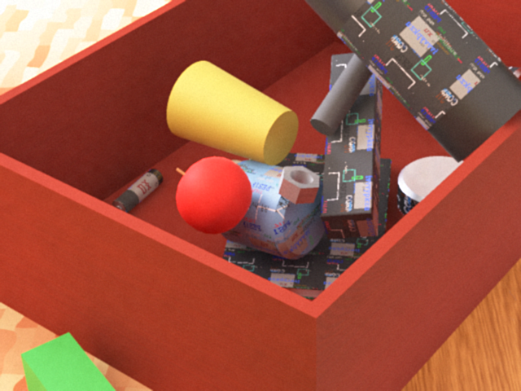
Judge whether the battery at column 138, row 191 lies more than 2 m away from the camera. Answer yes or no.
no

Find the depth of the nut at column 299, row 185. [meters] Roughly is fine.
0.95 m

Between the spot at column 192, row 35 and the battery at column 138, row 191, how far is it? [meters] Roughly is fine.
0.18 m

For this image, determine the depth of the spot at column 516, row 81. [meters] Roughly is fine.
0.95 m

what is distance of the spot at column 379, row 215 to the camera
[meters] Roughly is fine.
1.09 m

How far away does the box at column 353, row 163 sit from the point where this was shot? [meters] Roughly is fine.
1.01 m

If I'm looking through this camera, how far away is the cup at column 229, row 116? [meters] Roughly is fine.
1.01 m

